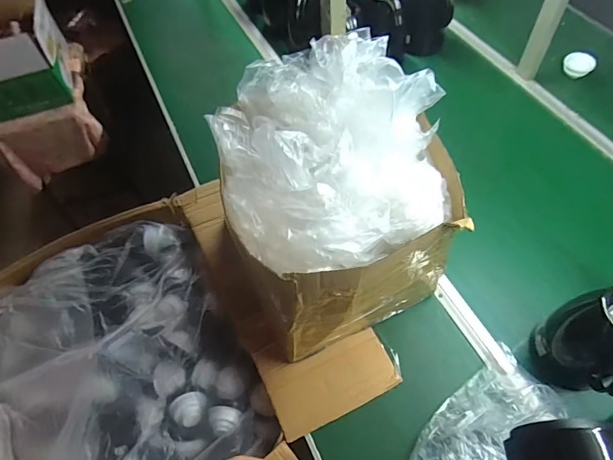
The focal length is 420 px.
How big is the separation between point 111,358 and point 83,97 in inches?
38.92

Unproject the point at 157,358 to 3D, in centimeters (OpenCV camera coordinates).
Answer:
(-27.7, 23.9, 77.7)

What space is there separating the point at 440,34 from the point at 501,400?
0.933 meters

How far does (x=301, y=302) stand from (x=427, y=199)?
22.7 centimetres

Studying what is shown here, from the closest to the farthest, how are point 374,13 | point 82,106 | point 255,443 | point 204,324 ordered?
point 255,443
point 204,324
point 374,13
point 82,106

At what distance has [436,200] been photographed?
587mm

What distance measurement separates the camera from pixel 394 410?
0.695 metres

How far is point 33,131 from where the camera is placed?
1.284m

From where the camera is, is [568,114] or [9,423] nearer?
[9,423]

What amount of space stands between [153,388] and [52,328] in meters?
0.248

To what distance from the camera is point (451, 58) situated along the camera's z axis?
114.5cm

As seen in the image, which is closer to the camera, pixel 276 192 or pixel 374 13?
pixel 276 192

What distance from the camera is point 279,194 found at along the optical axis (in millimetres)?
570

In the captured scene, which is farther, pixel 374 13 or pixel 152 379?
pixel 374 13

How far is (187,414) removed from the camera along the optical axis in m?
0.768

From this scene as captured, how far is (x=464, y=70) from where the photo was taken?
3.718 feet

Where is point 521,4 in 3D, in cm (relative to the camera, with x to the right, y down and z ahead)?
(67.3, -70.5, 130.9)

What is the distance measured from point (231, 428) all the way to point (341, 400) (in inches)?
8.24

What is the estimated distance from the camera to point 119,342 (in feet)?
2.469

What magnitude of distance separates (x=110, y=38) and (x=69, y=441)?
1926mm

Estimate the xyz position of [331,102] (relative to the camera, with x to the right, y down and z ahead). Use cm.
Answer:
(3.6, -18.1, 59.3)

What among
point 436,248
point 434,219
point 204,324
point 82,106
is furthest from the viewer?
point 82,106

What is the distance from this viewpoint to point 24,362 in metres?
0.803
